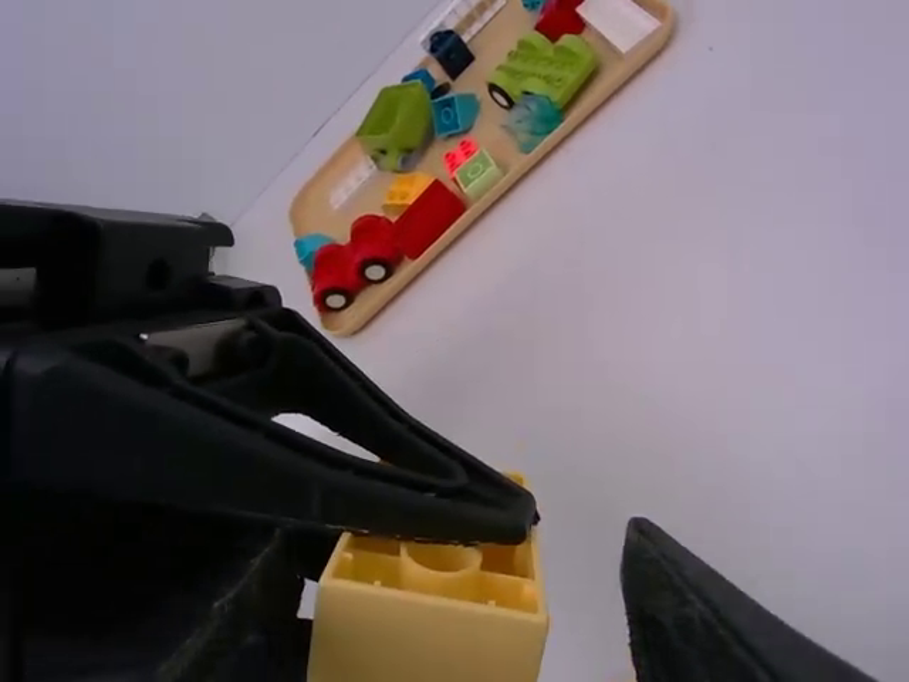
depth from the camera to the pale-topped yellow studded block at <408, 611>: 7.8 centimetres
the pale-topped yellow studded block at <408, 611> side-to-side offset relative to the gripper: Left 0.7 centimetres
